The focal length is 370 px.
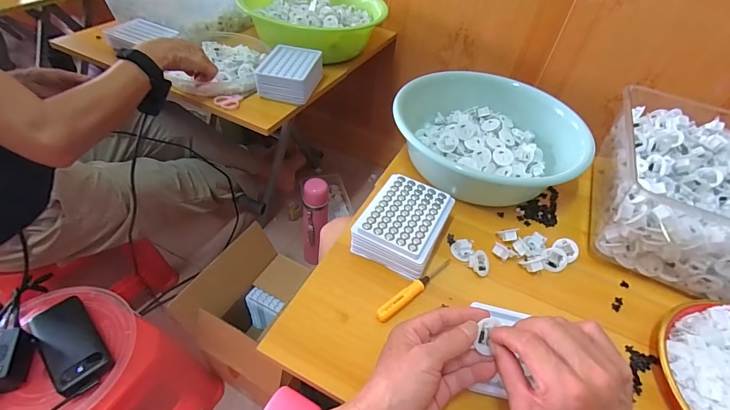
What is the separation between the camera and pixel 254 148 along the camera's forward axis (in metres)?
1.25

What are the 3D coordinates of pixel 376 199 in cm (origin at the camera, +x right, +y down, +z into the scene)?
(1.6, -0.7, 48.4)

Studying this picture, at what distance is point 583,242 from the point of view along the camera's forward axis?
52.8 cm

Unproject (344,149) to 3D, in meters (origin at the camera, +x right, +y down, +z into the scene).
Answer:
(-0.068, -0.183, 1.214)

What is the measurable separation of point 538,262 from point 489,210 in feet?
0.36

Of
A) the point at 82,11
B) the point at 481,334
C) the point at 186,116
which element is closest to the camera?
the point at 481,334

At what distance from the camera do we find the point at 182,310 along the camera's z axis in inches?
26.68

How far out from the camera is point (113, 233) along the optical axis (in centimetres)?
69.4

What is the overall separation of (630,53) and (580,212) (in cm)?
44.1

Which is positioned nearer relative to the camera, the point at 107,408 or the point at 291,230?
the point at 107,408

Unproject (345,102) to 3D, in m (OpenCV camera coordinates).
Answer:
(-0.060, -0.322, 1.151)

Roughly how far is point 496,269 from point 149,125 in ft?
2.52

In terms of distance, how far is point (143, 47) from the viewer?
53.6cm

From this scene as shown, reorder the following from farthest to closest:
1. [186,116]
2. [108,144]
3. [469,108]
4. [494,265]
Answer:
1. [186,116]
2. [108,144]
3. [469,108]
4. [494,265]

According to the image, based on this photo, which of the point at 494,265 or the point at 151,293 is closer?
the point at 494,265

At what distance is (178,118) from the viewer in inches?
33.58

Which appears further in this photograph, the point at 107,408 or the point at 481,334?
the point at 107,408

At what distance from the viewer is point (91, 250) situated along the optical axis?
70.6 cm

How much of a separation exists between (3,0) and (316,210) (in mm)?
928

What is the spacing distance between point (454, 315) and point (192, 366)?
0.59 m

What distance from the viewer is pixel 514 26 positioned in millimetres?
825

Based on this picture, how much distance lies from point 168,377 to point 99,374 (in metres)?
0.13

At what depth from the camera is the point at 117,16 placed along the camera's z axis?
773mm
